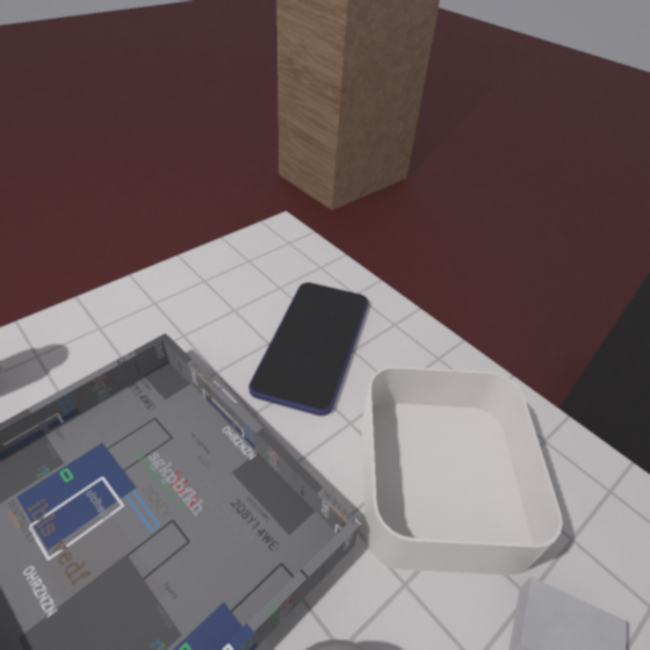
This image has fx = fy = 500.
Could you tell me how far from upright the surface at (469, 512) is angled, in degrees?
90°
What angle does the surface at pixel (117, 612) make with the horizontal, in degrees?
0°
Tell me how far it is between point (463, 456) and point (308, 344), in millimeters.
172 mm
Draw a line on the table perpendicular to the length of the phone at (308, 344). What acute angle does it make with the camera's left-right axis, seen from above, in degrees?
13°
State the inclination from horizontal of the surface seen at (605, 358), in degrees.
90°
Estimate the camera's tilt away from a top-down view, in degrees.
45°
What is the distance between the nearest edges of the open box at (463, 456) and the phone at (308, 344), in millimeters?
27 mm
